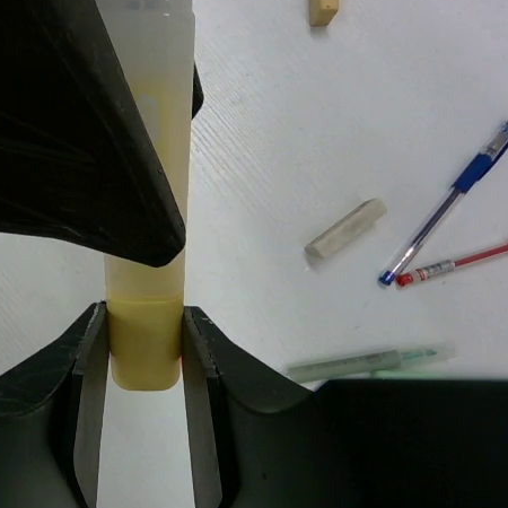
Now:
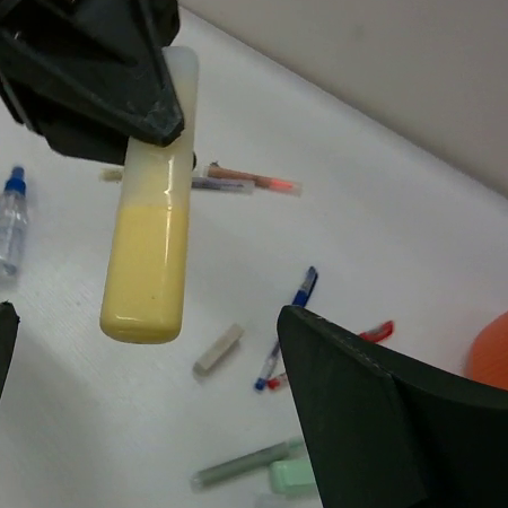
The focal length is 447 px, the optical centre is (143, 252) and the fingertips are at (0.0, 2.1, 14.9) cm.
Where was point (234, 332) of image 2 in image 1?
[372, 210]
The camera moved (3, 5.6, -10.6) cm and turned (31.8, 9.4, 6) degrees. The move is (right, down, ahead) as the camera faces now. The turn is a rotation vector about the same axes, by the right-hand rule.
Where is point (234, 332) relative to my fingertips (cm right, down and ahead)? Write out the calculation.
In image 1: (372, 210)
Lens distortion: small
With the camera's turn undone = (372, 210) rotated by (-31.8, -9.4, -6) degrees = (309, 446)
Parallax in y = 446 − 332 = 114 px
Pixels from centre = 446 − 252 = 194 px
Depth = (focal length × move down − pixels from centre × move ahead) / parallax = (447 × 5.6 − 194 × (-10.6)) / 114 = (2503.2 − (-2056.4)) / 114 = 4559.6 / 114 = 40.0 cm
Right of the camera = (x − centre x) × depth / focal length = (234 − 143) × 40.0 / 447 = 8.1 cm
Down from the camera = (y − centre y) × depth / focal length = (332 − 252) × 40.0 / 447 = 7.2 cm
From the fingertips = (right, down, depth) − fingertips = (8.1, 7.2, 40.0) − (0.0, 2.1, 14.9) = (8.1, 5.1, 25.1) cm
Between the fingers? no
